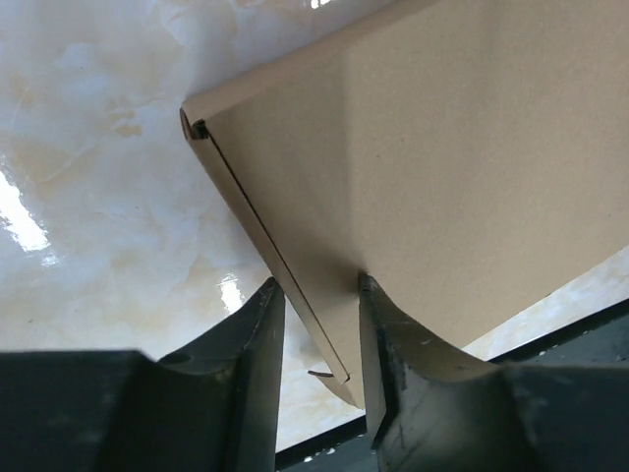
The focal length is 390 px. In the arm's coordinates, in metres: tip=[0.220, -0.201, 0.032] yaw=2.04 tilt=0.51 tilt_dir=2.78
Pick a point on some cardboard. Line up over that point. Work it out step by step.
Cardboard: at (435, 149)
Going straight down, the gripper lands at: (321, 286)
Error right in the picture ≈ 0.042 m
Error up in the picture ≈ 0.049 m
Picture right, in the arm's axes = (cos(yaw), sin(yaw)) = (cos(2.04), sin(2.04)) = (-0.452, 0.892)
Picture up, in the arm's axes = (-sin(yaw), cos(yaw)) = (-0.892, -0.452)
Move = error right × picture right + error up × picture up = 0.042 × (-0.452, 0.892) + 0.049 × (-0.892, -0.452) = (-0.063, 0.015) m
Goal = tip + move = (0.220, -0.201) + (-0.063, 0.015) = (0.157, -0.186) m
Length of the move = √((-0.063)² + 0.015²) = 0.065 m
Already lined up (within 0.02 m)? 0.065 ≥ 0.02, so no
